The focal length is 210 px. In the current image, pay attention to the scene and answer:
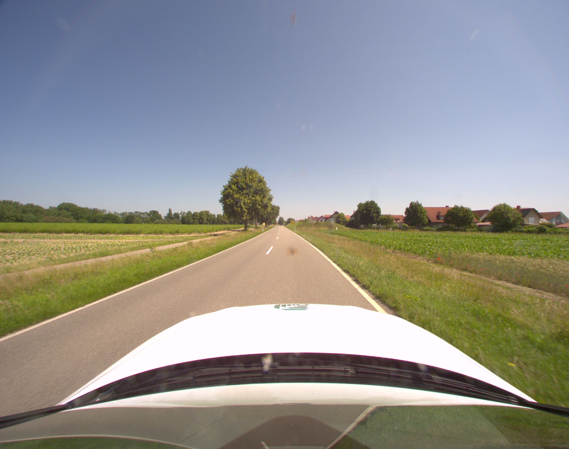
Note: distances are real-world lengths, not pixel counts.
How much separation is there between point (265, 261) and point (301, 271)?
244cm

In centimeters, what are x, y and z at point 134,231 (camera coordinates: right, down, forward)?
(-3088, 164, 4274)

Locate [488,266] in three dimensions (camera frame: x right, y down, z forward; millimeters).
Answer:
(9125, 1954, 9706)

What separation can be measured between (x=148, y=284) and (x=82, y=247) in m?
23.6

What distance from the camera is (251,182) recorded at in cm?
3714

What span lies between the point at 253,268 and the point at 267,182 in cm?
3204

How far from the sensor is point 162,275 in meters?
6.99

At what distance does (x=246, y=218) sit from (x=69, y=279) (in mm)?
33389

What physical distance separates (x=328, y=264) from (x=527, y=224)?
104m

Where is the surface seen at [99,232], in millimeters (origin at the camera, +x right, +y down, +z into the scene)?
(-37027, 1883, 41823)

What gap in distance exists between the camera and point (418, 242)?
24152mm

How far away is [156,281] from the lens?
608 cm

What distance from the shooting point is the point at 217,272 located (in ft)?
23.2

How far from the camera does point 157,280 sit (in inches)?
251

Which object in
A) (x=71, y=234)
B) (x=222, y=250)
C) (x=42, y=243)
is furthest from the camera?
(x=71, y=234)

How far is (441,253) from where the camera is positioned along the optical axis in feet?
41.2

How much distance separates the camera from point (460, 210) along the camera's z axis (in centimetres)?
6587

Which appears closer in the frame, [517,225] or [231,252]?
[231,252]

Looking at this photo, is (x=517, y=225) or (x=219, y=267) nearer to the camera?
(x=219, y=267)

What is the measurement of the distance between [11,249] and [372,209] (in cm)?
7971

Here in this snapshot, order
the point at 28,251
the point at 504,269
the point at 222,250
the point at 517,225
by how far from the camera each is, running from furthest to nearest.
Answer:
1. the point at 517,225
2. the point at 28,251
3. the point at 222,250
4. the point at 504,269

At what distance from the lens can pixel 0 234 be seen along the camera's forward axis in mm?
37412

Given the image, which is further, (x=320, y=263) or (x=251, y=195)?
(x=251, y=195)
